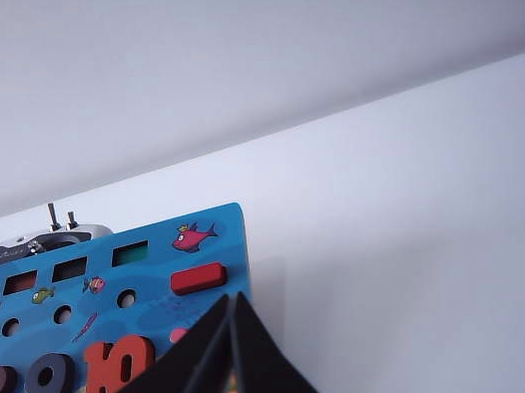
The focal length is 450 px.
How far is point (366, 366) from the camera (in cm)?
25.5
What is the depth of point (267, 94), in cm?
53.9
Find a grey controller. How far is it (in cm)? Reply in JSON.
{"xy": [29, 246], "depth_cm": 34.3}
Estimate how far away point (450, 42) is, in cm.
50.5
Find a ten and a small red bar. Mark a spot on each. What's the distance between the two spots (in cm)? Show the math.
Ten: at (119, 368), depth ≈ 24.6 cm
Small red bar: at (200, 278), depth ≈ 26.3 cm
Gap across the image ≈ 6.2 cm
Depth gap = 26.3 - 24.6 = 1.7 cm
Straight-line distance = √(gap across the image² + depth gap²) = √(6.2² + 1.7²) = 6.4 cm
